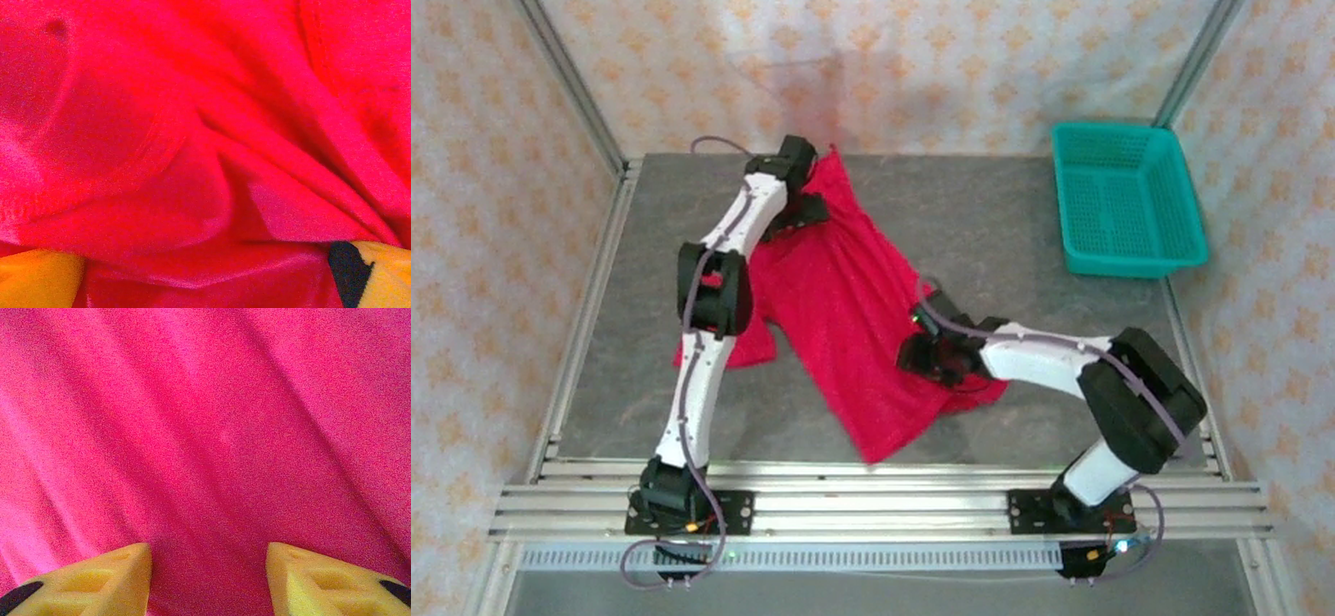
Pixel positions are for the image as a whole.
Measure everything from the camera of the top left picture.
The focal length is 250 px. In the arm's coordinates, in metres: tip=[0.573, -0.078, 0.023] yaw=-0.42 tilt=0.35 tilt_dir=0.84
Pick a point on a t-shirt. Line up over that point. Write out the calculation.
T-shirt: pixel (192, 128)
Going straight down, the gripper lands at: (205, 248)
Gap right in the image: about -0.003 m
Gap up in the image: about 0.044 m
Image right, in the arm's axes = (cos(yaw), sin(yaw)) = (cos(-0.42), sin(-0.42)) = (0.913, -0.408)
Image up, in the arm's axes = (-sin(yaw), cos(yaw)) = (0.408, 0.913)
Move = gap right * image right + gap up * image up = -0.003 * (0.913, -0.408) + 0.044 * (0.408, 0.913) = (0.015, 0.041) m
Goal = tip + move = (0.573, -0.078) + (0.015, 0.041) = (0.588, -0.037) m
Distance to move = sqrt(0.015^2 + 0.041^2) = 0.044 m
Lined up already (within 0.02 m)? 0.044 >= 0.02, so no
